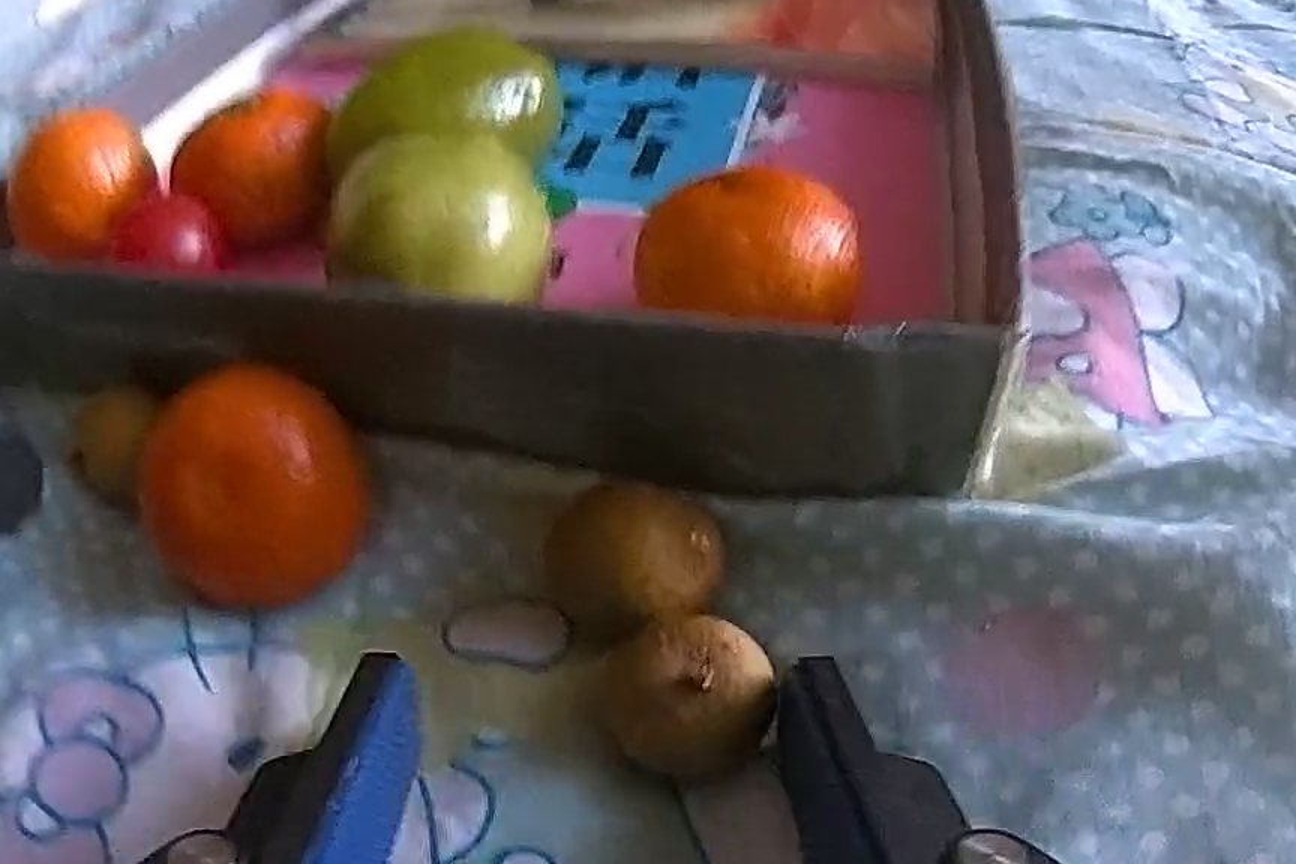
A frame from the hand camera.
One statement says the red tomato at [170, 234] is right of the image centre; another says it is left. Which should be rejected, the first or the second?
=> The first.
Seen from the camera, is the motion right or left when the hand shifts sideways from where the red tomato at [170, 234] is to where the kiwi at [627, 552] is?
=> Right.
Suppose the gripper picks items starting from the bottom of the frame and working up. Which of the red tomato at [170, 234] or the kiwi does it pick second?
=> The red tomato.
